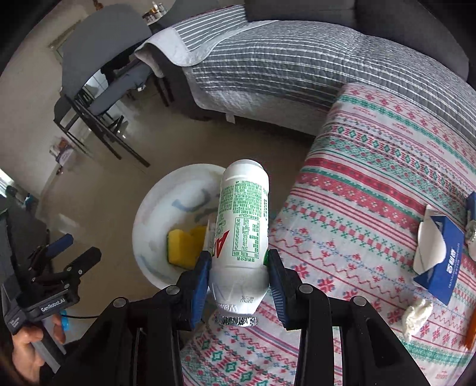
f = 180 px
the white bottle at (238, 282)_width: 32 mm
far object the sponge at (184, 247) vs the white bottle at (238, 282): the sponge
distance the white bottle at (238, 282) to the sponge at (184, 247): 227 mm
